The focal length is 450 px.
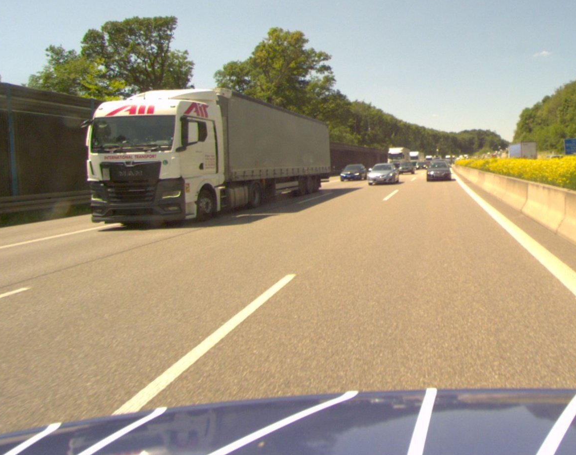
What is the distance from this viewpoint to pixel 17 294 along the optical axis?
800cm

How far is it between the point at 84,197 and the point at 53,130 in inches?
123

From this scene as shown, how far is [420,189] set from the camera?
23472mm

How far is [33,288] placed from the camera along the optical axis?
27.3ft

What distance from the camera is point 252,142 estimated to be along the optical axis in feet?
56.2

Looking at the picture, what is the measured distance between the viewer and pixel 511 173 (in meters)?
13.3

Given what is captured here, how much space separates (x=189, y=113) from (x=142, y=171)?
1.93 m

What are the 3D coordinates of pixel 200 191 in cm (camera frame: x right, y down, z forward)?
(-217, -109, 1399)

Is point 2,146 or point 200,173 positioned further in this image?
point 2,146

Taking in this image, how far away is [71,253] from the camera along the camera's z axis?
1148cm

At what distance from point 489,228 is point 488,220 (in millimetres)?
1362

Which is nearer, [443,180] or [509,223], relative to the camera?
[509,223]

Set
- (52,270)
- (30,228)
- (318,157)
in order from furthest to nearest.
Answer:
(318,157), (30,228), (52,270)

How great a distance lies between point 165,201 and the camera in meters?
13.2

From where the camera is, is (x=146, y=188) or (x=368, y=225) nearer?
(x=368, y=225)

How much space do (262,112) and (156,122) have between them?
558cm

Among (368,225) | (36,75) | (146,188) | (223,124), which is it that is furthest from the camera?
(36,75)

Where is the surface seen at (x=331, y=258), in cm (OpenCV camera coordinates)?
(84, 53, 816)

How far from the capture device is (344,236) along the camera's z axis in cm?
1030

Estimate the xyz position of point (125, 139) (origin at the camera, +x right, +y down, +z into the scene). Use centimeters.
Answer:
(-426, -261, 1466)

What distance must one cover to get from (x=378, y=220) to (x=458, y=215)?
2.34 m

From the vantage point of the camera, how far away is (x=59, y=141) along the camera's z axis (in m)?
22.1

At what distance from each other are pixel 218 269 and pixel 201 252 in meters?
1.94
